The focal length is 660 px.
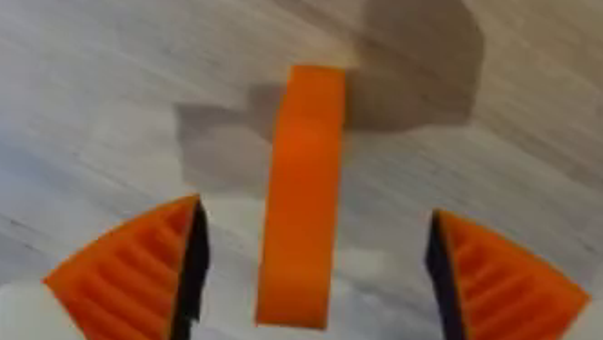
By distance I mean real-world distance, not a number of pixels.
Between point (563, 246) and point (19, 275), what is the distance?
0.233 metres

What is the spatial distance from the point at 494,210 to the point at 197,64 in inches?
4.99

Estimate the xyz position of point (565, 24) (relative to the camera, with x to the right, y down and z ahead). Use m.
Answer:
(0.089, -0.049, 0.225)

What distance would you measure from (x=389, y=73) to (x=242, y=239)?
0.092 m

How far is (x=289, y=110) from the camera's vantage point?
8.15 inches

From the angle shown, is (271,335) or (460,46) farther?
(271,335)

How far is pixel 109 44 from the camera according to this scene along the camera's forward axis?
9.40 inches

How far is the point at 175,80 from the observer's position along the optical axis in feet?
0.800

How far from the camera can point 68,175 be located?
0.266 meters

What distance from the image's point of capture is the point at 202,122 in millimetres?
251

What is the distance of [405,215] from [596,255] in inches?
3.15

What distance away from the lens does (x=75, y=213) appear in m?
0.274

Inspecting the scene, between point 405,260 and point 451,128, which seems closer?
point 451,128

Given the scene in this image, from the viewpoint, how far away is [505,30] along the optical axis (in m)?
0.227

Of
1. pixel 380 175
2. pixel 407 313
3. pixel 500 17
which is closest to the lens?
pixel 500 17

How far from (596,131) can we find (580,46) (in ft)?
0.111

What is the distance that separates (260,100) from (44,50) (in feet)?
0.259

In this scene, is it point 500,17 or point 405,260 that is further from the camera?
point 405,260

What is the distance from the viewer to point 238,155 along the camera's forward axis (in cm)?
25.6

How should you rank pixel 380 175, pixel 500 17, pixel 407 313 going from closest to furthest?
pixel 500 17 → pixel 380 175 → pixel 407 313

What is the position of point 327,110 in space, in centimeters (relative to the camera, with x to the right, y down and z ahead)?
(0.8, -1.8, 20.8)

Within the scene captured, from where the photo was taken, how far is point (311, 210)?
0.182 metres

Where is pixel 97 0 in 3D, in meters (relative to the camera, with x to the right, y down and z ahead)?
(-0.070, -0.058, 0.232)
